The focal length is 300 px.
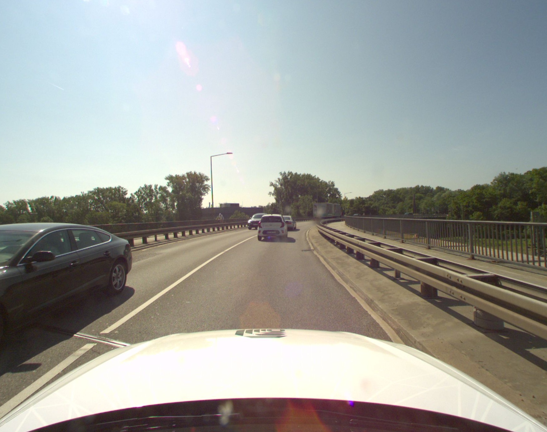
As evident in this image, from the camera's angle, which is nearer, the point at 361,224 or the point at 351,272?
the point at 351,272

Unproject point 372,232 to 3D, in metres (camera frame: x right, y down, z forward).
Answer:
(5.81, 0.96, 18.48)

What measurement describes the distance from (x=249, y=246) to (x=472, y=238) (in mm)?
8333

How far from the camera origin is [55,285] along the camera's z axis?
4028 millimetres

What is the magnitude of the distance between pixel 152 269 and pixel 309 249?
6.71 metres

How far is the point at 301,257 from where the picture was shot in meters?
10.2

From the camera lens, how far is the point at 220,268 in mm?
8092

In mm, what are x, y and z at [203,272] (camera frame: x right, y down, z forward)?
(-1768, 1379, 7516)

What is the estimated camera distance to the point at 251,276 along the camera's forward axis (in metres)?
7.08

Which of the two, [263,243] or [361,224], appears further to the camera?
[361,224]

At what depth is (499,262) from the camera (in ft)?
24.3

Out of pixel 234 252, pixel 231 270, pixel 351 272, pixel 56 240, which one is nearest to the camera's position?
pixel 56 240

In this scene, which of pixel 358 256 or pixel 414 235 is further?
pixel 414 235

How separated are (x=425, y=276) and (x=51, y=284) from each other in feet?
17.0

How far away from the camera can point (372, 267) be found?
24.4ft

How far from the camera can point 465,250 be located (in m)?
8.52

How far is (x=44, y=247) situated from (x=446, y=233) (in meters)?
10.4

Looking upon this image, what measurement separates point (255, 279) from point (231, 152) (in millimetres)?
29723

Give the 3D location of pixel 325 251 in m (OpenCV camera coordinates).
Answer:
(1.87, 1.24, 11.19)

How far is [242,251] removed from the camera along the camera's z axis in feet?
38.4

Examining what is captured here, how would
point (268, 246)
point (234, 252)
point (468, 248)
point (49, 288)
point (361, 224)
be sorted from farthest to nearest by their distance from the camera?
point (361, 224) → point (268, 246) → point (234, 252) → point (468, 248) → point (49, 288)

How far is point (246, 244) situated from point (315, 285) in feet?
27.5

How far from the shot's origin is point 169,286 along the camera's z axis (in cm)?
603
